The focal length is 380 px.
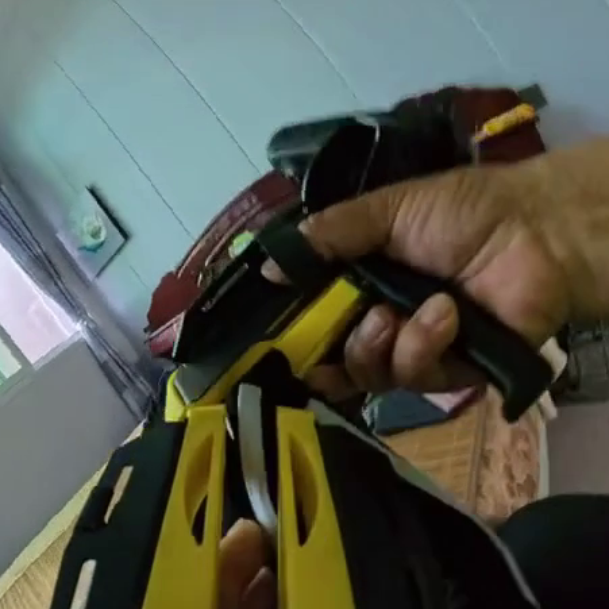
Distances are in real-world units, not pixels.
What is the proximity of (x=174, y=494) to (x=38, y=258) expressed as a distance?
3116 mm

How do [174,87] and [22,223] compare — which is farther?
[22,223]

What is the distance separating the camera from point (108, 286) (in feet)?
8.82

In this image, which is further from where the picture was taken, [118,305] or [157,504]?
[118,305]

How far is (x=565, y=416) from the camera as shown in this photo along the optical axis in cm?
122.5

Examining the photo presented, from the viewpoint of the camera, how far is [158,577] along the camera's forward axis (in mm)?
55

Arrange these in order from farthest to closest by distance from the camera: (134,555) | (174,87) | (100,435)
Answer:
(100,435) > (174,87) > (134,555)

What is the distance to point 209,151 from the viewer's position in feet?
6.38

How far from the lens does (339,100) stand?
63.47 inches

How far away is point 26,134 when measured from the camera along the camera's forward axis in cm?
229.1

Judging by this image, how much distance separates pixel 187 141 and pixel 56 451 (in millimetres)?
2104

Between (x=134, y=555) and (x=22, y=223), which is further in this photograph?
(x=22, y=223)

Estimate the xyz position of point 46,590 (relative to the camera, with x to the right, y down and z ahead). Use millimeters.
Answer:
(-770, 818, 731)

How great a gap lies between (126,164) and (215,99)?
74.1 cm

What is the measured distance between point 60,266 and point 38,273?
0.608 feet

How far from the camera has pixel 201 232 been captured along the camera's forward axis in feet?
6.99

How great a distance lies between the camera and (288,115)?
1.72 metres

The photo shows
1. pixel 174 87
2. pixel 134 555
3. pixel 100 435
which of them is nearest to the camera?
pixel 134 555

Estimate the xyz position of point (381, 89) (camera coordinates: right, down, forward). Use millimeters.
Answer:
(341, -915, 1528)

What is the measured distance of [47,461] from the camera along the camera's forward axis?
1960 millimetres

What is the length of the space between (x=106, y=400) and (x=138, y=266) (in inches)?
40.11

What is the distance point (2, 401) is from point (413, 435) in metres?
2.52

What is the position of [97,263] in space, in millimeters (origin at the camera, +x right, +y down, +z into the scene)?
(-1500, -372, 2600)
